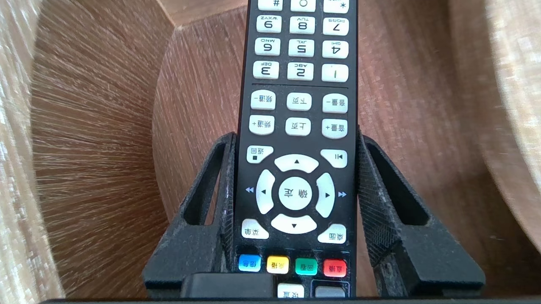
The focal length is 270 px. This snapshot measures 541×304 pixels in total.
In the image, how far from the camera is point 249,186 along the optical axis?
11.3 centimetres

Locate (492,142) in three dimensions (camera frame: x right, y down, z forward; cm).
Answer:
(9.6, -0.4, 11.6)

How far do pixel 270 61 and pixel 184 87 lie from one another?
107 millimetres

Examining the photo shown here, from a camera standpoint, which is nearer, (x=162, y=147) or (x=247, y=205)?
(x=247, y=205)

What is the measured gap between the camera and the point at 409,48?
19.9cm

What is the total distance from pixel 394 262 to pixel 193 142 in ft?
0.511

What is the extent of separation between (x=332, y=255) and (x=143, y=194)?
0.135 m

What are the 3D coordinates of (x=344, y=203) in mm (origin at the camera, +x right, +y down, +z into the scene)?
(29, 20, 107)

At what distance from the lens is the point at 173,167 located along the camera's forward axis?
198mm

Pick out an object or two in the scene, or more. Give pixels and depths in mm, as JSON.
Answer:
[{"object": "open drawer", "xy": [203, 106], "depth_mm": 201}]

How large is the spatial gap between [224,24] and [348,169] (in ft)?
0.478

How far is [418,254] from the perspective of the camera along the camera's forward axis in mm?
75

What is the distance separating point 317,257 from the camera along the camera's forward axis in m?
0.102

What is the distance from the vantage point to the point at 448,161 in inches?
7.70

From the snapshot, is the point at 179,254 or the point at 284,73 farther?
the point at 284,73

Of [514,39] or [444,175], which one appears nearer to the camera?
[514,39]

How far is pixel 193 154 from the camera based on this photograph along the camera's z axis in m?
0.199

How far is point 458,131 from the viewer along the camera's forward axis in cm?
19.6
